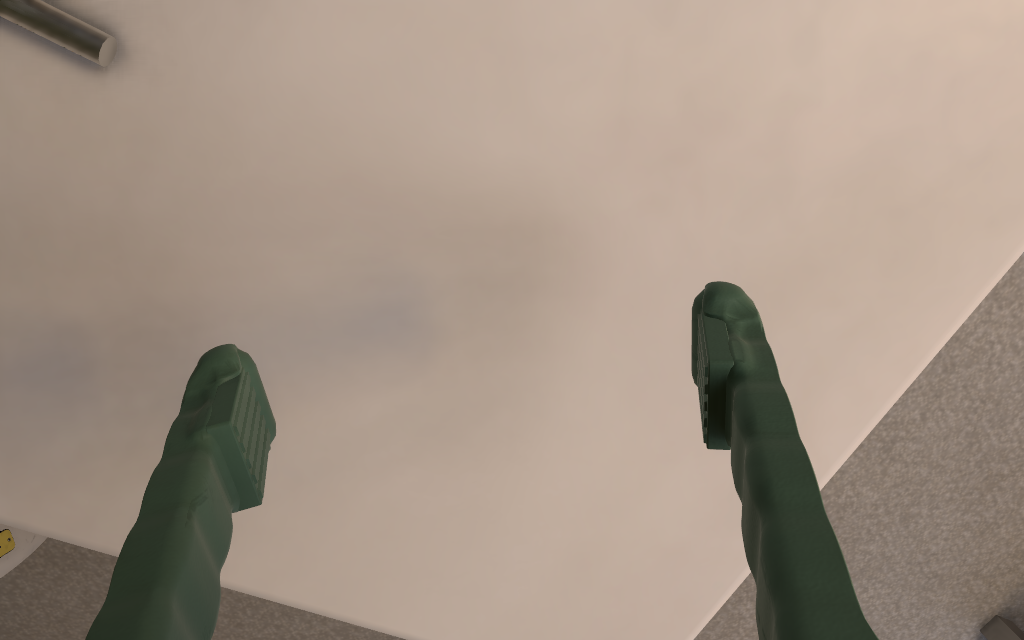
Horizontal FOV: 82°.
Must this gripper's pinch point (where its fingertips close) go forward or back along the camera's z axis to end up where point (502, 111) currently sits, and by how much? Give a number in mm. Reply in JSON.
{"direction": "forward", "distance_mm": 35}

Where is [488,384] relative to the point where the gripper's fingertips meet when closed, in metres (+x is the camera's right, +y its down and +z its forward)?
(0.000, 0.016, 0.078)

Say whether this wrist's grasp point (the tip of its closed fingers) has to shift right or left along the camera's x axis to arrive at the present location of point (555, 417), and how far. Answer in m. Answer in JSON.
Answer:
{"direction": "right", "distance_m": 0.030}

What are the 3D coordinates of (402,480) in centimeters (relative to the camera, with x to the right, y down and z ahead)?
(-5.0, 7.3, 26.9)

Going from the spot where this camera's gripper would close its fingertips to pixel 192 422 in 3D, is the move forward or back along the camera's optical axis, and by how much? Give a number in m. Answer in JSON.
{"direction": "back", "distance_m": 0.036}

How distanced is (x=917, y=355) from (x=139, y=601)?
0.302 metres

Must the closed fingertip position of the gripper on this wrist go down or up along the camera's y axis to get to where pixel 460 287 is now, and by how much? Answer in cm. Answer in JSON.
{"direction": "up", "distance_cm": 2.5}

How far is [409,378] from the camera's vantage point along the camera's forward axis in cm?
24.9

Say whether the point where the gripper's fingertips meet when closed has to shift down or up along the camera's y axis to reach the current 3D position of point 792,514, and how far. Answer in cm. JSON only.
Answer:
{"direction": "down", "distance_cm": 1.9}

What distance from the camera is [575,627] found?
0.317 m

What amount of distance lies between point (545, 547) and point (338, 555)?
100 millimetres

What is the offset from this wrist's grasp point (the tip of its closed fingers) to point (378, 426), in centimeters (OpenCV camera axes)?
(-4.8, 3.4, 8.1)

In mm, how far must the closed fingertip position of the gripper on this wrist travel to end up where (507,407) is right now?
88

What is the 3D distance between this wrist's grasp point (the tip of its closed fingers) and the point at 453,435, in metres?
0.096

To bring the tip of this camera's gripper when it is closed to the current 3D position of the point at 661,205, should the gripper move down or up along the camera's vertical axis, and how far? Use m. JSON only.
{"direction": "up", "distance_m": 0.057}

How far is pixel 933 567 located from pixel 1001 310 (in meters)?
0.650

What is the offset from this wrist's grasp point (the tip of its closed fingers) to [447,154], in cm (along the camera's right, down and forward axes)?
(-1.3, -7.2, 3.9)

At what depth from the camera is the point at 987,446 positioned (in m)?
1.245

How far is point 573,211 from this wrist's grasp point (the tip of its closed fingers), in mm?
82

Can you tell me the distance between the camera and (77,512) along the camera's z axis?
0.259 m
